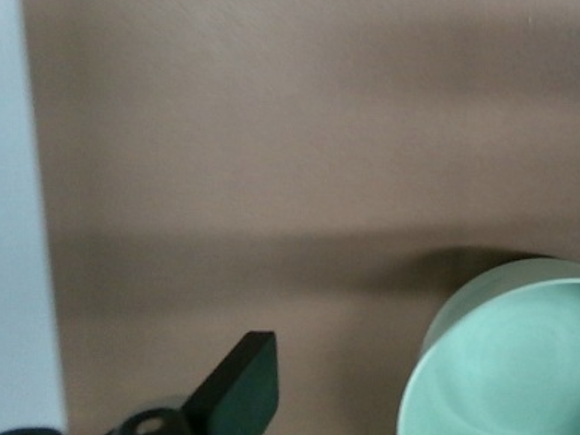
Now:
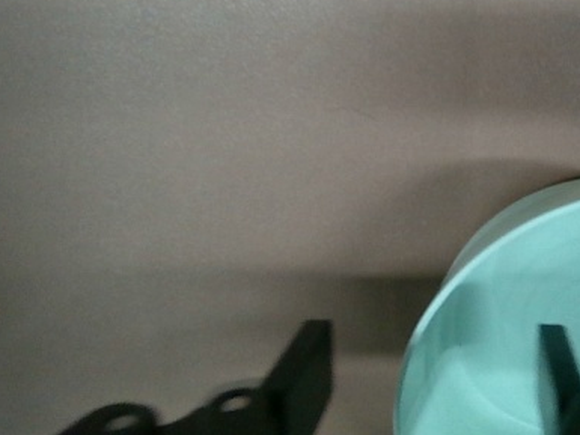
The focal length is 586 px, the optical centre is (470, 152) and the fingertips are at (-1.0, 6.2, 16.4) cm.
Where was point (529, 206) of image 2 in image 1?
[495, 282]
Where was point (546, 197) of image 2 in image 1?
[508, 274]
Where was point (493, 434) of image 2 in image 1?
out of view
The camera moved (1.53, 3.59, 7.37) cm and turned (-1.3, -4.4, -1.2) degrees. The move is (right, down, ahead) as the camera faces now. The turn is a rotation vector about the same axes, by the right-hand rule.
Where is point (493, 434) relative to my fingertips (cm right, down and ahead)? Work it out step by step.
In image 1: out of view, so can't triangulate
Estimated depth ≈ 18.6 cm
Right of the camera = (x - centre x) · depth / focal length = (493 - 470) · 18.6 / 586 = 0.7 cm
Down from the camera = (y - centre y) · depth / focal length = (434 - 152) · 18.6 / 586 = 9.0 cm
From the fingertips = (right, down, depth) - fingertips = (0.7, 9.0, 18.6) - (-1.0, 6.2, 16.4) = (1.7, 2.8, 2.2) cm
If I closed now, would that point be between the fingertips? no
